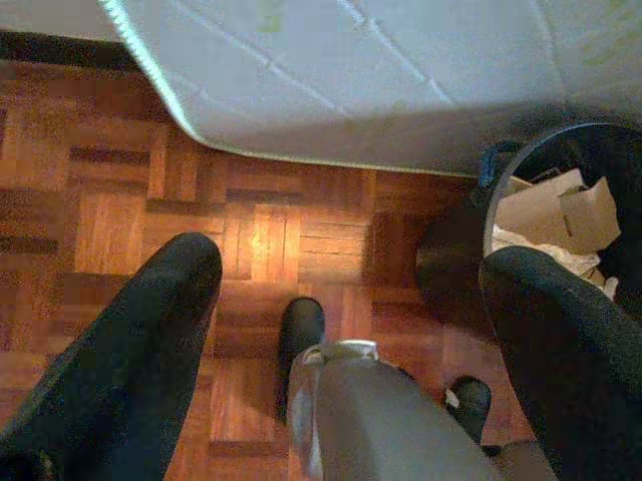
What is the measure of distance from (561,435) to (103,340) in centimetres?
7.9

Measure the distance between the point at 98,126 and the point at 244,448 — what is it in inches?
20.56

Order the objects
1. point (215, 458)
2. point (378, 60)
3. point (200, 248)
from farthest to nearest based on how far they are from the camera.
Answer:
point (215, 458) > point (378, 60) > point (200, 248)

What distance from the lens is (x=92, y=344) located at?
0.201ft

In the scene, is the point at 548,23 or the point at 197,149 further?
the point at 197,149

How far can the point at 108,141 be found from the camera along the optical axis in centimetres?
59.9

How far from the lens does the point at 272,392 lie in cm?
60.4

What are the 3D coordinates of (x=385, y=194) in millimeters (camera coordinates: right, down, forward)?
(99, -77, 651)

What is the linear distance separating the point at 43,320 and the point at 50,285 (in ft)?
0.162

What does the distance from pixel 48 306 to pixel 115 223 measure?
0.477ft

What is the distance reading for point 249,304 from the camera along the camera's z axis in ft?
1.996

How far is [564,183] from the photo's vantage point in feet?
1.423

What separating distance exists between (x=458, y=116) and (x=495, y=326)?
1.175 feet

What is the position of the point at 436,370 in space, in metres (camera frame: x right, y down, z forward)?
(0.178, 0.201, 0.638)

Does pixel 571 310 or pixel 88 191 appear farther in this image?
pixel 88 191

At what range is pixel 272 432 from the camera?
0.594 metres

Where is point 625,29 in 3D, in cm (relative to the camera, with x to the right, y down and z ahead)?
(20.7, -14.7, 27.5)

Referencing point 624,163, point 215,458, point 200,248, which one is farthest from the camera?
point 215,458

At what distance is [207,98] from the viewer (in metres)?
0.409

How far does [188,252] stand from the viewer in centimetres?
8.8

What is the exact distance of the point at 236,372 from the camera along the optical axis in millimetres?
597

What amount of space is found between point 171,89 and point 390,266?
0.403 metres
